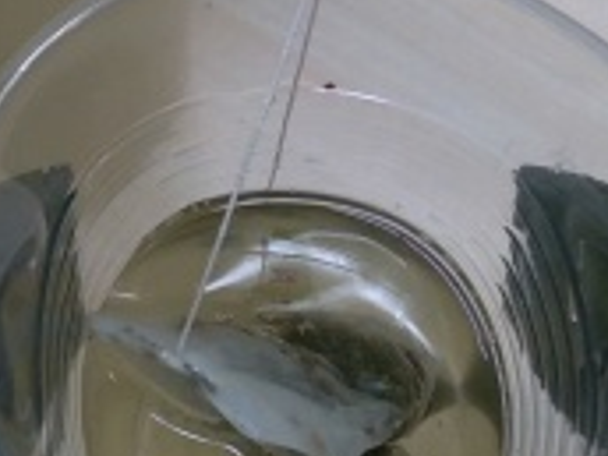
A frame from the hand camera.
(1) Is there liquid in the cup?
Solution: Yes, there is some liquid in the cup.
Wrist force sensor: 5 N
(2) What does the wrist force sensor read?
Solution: The wrist force sensor reads 5 N.
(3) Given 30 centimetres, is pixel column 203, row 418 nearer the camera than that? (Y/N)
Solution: Y
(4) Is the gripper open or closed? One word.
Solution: Open
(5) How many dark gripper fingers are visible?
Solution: Two fingers
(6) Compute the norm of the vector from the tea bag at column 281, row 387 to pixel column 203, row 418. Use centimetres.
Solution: 1.4
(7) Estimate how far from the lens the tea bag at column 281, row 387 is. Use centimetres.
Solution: 13.3
